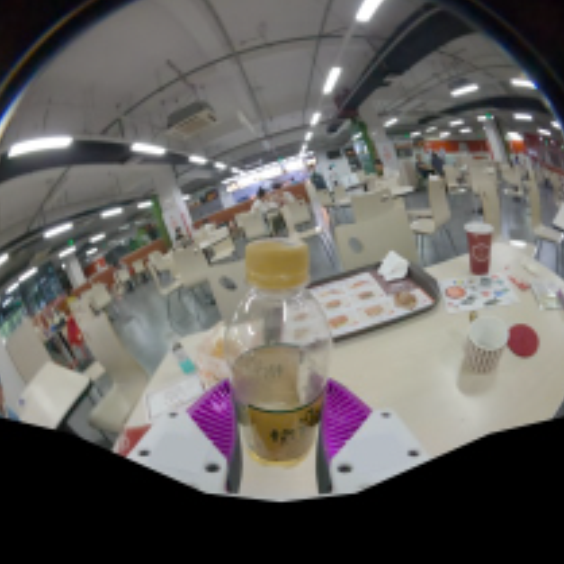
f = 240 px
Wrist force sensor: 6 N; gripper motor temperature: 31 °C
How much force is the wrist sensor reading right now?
The wrist force sensor reads 6 N.
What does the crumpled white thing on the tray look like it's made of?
Paper, probably a napkin
How distant is the spot seen at (478, 246) from the white table seen at (425, 392)?
0.41m
Is the separation between the tray seen at (373, 298) and the camera under 0.8m? Reply YES or NO.
YES
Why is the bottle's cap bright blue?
The bottle's cap isn't blue; it's a yellowish-orange colour.
Give the depth of the spot seen at (478, 246) relative to the camera.
0.42m
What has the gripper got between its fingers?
A clear plastic bottle
